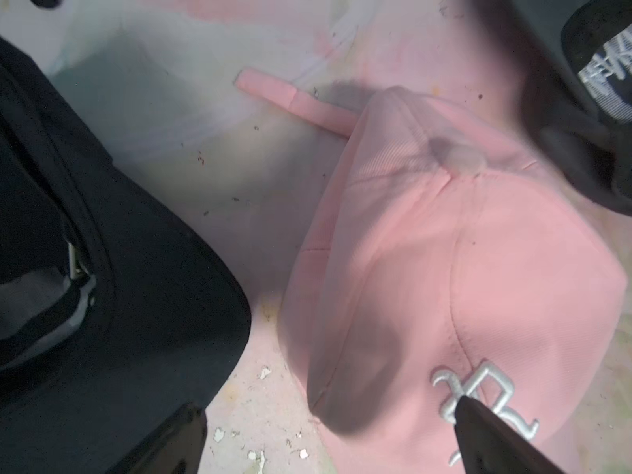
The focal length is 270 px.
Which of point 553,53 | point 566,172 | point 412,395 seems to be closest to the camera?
point 412,395

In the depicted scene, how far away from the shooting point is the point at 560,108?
0.156m

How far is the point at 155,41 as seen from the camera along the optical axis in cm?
19.4

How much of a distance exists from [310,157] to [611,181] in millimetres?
193

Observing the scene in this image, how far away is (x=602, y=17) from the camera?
176 mm

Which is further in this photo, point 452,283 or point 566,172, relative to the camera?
point 566,172

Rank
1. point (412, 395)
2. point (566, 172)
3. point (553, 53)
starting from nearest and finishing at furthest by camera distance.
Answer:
point (412, 395) < point (553, 53) < point (566, 172)

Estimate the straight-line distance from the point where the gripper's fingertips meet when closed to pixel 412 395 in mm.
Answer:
32

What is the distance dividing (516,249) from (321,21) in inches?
7.41

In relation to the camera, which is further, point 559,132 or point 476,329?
point 559,132

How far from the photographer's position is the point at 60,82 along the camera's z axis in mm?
191

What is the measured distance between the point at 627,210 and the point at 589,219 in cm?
1.8

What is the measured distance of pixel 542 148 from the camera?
0.601 feet

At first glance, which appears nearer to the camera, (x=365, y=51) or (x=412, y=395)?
(x=412, y=395)

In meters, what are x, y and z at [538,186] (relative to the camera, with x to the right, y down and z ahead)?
(0.097, -0.020, 0.111)

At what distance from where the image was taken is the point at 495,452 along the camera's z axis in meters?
0.065

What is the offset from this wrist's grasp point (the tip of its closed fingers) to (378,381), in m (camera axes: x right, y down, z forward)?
(0.019, -0.004, 0.006)

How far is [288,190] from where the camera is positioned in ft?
0.606

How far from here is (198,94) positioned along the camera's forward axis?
0.626 feet

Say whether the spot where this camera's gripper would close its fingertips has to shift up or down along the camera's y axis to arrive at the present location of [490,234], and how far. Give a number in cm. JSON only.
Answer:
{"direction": "up", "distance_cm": 5.7}

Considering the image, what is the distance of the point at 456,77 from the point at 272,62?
5.13 inches

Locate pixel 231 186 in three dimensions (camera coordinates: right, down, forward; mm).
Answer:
(-57, -31, 185)

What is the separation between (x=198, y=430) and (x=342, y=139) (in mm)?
170

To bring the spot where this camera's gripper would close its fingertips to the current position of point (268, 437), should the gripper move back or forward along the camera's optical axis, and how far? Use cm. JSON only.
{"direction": "forward", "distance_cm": 7.8}

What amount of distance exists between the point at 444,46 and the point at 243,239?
19.2 cm

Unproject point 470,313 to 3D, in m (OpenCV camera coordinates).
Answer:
(0.063, 0.029, 0.103)

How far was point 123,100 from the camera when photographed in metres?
0.190
